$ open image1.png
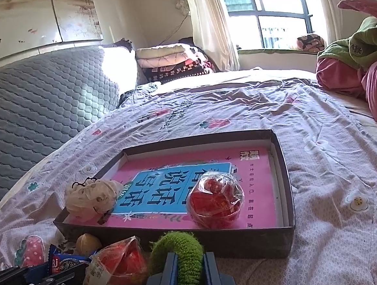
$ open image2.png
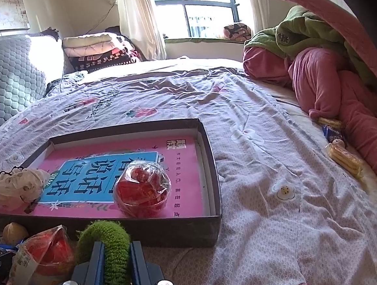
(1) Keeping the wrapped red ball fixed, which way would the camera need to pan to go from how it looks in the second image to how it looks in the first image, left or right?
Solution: Left.
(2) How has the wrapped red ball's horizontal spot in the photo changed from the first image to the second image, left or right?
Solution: Left.
